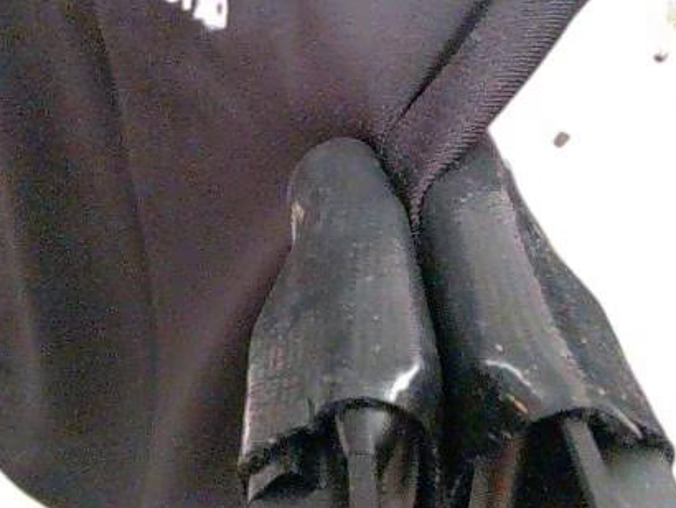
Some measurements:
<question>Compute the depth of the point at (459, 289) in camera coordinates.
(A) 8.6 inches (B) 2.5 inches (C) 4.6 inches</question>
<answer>B</answer>
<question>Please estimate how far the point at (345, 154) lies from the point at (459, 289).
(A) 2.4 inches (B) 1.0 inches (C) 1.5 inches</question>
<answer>B</answer>
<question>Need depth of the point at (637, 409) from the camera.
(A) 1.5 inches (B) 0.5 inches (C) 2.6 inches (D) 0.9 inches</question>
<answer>C</answer>
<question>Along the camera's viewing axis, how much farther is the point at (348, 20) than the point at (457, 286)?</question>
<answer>1.3 inches.</answer>
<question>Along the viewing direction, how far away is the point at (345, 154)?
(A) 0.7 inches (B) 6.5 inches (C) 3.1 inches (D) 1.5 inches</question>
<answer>C</answer>
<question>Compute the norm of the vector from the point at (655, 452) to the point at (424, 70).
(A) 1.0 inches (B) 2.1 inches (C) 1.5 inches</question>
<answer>B</answer>
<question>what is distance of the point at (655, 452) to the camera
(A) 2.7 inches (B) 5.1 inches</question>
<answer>A</answer>
